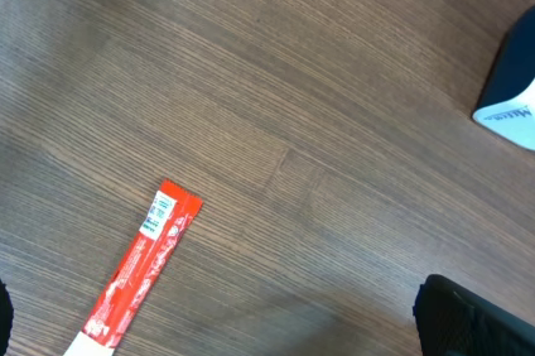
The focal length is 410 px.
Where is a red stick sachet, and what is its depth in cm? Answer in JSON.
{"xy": [136, 282], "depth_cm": 30.7}
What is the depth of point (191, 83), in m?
0.317
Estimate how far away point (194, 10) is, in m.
0.318
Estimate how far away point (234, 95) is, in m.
0.325
